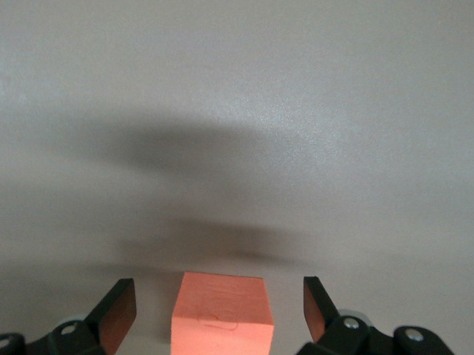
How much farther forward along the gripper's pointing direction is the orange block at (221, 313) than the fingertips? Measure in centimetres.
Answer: 1.5 centimeters
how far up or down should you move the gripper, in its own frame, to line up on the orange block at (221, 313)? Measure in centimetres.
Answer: Down 2.9 centimeters
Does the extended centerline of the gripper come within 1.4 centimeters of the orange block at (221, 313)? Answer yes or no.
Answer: No
